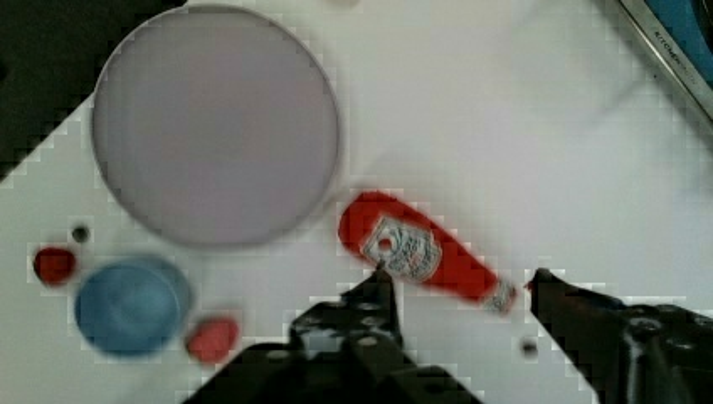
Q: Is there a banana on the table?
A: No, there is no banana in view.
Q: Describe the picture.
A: A black gripper hovers over a white table holding a red bottle with a label, a round grey plate, a small blue cup and two small red objects.
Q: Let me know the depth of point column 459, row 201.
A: 55.8 centimetres.
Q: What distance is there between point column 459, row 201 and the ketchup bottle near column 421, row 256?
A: 8.7 centimetres.
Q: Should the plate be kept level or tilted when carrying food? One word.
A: Level
